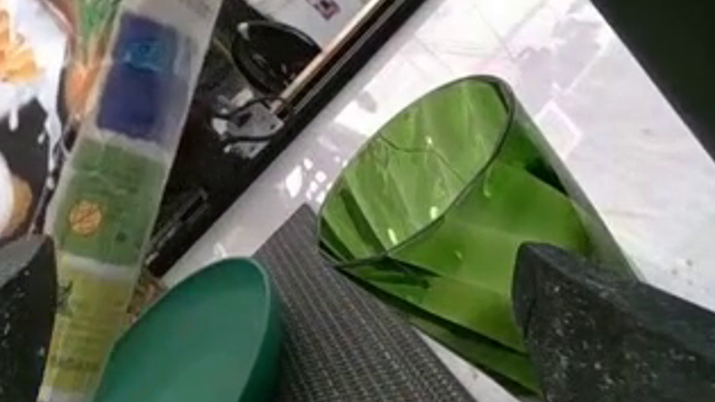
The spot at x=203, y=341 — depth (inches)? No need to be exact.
About 22 in
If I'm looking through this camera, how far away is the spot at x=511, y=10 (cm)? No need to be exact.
About 63 cm
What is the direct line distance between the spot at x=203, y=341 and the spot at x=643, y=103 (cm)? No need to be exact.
About 34 cm
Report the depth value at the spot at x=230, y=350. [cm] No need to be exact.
About 52 cm
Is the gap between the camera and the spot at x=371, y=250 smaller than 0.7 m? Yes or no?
Yes
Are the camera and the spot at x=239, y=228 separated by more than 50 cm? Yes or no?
Yes
